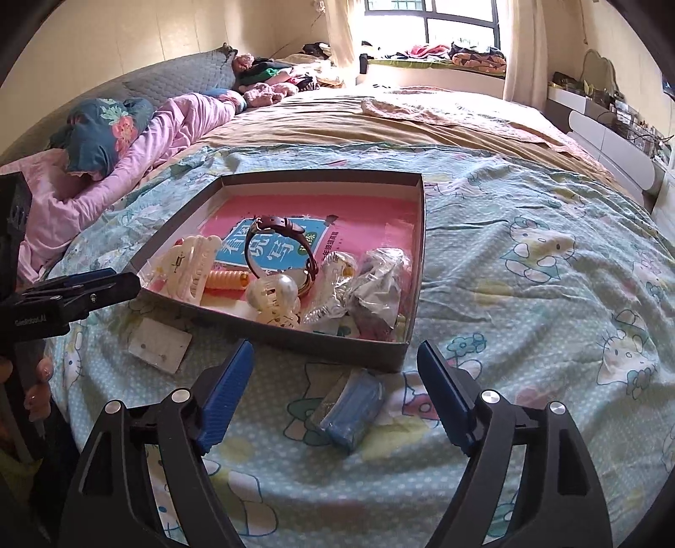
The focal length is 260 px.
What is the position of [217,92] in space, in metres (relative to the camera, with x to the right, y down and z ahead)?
(-0.616, -0.973, 1.003)

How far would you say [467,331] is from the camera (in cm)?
17.3

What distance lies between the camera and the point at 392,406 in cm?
14.6

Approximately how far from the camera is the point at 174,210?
1.280 feet

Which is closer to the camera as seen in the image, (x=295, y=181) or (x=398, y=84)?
(x=295, y=181)

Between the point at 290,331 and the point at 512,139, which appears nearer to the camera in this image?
the point at 290,331

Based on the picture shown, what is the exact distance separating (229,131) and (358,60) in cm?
190.9

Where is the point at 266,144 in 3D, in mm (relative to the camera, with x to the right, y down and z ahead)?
(-174, -342, 587)

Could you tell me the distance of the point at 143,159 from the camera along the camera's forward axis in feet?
1.995

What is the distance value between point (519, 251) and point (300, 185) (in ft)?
0.923

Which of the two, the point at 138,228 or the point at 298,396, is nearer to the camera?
the point at 298,396

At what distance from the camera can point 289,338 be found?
16.2 centimetres

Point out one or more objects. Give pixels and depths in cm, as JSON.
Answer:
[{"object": "blue packet", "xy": [352, 415], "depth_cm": 12.4}]

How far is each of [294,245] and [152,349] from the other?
6.82 inches

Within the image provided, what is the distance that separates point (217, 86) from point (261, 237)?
198.7cm

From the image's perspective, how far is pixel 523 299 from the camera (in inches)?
6.97

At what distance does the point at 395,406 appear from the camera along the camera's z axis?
0.146 metres

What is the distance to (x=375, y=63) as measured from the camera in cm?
196.5
